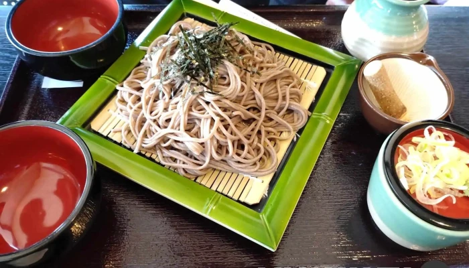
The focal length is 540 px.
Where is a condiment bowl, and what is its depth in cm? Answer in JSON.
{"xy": [409, 90], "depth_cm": 48.5}
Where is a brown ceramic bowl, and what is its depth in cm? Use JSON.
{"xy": [386, 119], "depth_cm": 44.7}
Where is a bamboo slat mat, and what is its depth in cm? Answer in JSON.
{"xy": [218, 177], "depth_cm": 45.2}
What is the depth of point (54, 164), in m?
0.449
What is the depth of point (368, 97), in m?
0.465
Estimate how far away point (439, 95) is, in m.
0.464
